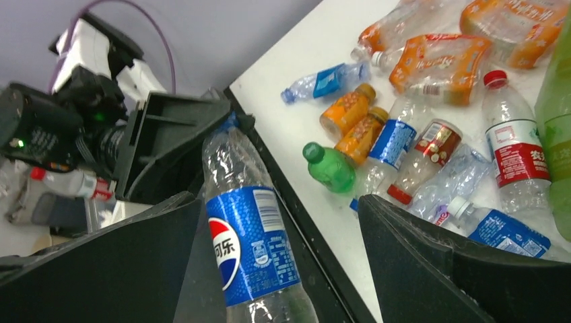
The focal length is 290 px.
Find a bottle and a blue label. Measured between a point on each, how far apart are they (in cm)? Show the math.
Bottle: pixel (512, 136), depth ≈ 40.5 cm
Blue label: pixel (252, 249), depth ≈ 20.0 cm
Difference in the image plane ≈ 35.6 cm
Depth difference = 40.5 - 20.0 = 20.5 cm
Straight-line distance = sqrt(difference in the image plane^2 + depth difference^2) = sqrt(35.6^2 + 20.5^2) = 41.1 cm
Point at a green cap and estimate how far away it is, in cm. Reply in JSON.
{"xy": [314, 151], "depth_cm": 43.5}
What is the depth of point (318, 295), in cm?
51.6
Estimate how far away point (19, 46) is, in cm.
56.3
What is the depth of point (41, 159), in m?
0.273
